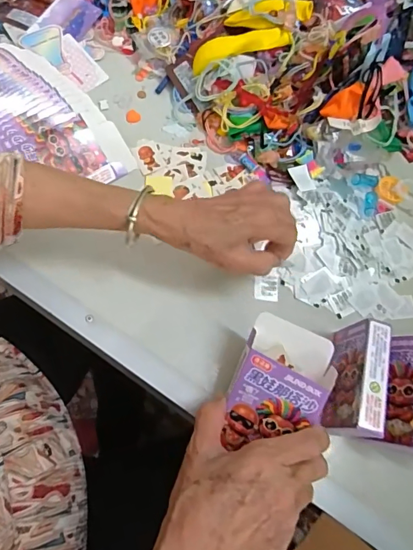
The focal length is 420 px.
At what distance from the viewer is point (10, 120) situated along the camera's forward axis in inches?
16.32

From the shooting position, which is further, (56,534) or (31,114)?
(31,114)

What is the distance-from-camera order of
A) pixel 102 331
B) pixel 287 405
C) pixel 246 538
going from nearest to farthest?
pixel 246 538 < pixel 287 405 < pixel 102 331

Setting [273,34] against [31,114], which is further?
[273,34]

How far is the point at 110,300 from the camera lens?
0.414 meters

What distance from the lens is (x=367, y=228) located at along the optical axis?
19.12 inches

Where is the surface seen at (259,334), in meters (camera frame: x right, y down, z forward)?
(0.041, 0.047, 0.380)

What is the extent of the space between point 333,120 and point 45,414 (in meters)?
0.436

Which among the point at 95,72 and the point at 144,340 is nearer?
the point at 144,340

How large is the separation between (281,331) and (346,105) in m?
0.264

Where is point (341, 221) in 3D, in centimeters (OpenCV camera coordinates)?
(14.0, -6.3, 47.4)

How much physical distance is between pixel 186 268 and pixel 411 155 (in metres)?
0.323

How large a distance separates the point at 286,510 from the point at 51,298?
0.261 meters

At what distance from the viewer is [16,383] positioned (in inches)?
16.07

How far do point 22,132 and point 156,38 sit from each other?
0.731 feet

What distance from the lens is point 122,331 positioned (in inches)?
16.06

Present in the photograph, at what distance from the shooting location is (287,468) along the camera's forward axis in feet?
1.041

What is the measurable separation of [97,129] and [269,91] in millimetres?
204

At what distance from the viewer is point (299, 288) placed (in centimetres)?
45.6

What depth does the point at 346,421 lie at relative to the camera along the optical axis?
1.224ft

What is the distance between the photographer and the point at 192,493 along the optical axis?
0.979 ft

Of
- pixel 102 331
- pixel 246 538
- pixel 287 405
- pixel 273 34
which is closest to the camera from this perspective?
pixel 246 538

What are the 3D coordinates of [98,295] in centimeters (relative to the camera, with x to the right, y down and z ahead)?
(-11.2, 1.8, 41.3)
